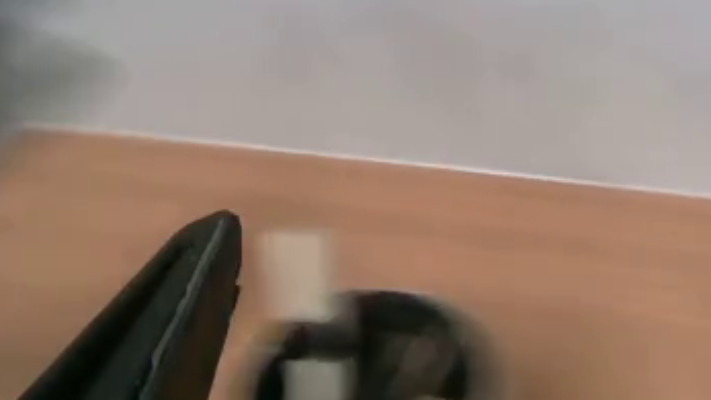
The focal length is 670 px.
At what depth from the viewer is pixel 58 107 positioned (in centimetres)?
116.8

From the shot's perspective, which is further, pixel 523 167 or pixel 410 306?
pixel 523 167

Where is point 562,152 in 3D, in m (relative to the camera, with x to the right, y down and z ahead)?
(0.242, -0.054, 0.759)

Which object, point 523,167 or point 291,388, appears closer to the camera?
point 291,388

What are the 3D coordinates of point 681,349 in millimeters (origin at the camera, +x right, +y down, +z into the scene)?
(303, 139, 578)

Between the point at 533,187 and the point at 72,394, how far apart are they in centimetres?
76.1

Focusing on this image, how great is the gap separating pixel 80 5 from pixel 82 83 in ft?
0.464

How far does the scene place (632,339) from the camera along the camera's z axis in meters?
0.601

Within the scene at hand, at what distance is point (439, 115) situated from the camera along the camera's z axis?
0.816 meters

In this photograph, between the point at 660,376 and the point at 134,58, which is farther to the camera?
the point at 134,58

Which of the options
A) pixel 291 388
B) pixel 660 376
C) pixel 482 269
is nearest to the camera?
pixel 291 388

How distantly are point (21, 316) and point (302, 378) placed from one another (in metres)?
0.605

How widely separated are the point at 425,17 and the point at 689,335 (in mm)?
433

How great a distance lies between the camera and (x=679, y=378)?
551mm

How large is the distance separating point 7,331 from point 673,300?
0.763 m

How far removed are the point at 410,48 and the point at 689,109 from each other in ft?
1.029

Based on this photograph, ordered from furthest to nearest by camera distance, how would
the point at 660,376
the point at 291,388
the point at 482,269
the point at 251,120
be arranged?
the point at 251,120, the point at 482,269, the point at 660,376, the point at 291,388

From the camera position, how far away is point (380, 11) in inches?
30.15

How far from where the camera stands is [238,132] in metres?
1.006

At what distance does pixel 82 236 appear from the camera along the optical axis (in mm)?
1000

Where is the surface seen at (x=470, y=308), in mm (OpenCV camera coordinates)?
(122, 116, 689)

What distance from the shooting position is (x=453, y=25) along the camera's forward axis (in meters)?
0.732

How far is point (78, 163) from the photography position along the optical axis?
3.739 ft
